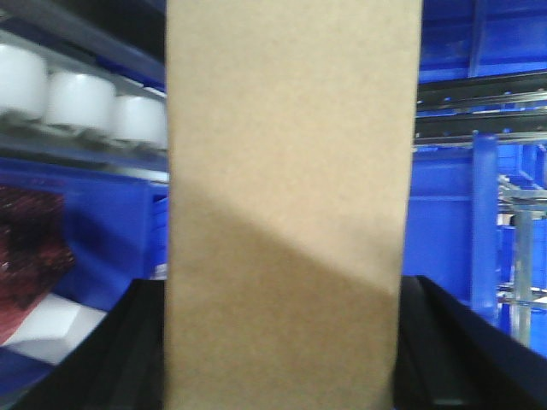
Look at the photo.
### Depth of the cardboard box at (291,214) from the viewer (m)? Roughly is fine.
0.08 m

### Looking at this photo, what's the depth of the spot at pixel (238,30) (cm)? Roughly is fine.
8 cm

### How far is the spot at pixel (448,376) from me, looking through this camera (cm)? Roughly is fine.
7 cm

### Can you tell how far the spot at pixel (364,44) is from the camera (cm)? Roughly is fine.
8 cm

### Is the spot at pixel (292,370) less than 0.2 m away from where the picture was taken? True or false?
True

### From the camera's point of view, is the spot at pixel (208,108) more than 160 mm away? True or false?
False

